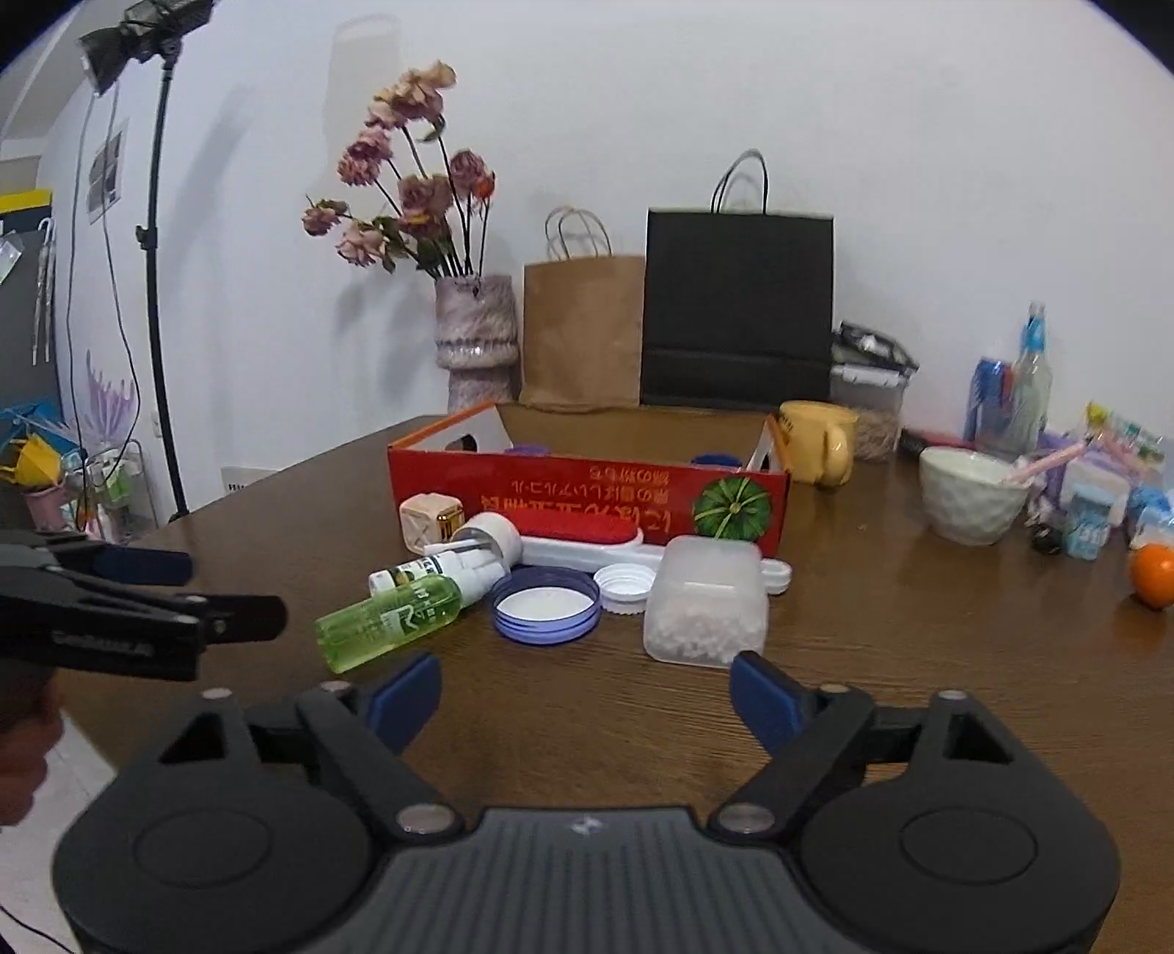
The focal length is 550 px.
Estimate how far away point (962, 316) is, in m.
0.626
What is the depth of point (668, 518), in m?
0.403
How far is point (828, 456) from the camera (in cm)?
51.9
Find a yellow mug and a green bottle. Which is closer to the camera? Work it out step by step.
Yellow mug: pixel (817, 432), depth ≈ 54.6 cm
Green bottle: pixel (381, 624), depth ≈ 27.7 cm
Depths: 27.7 < 54.6
Closer: green bottle
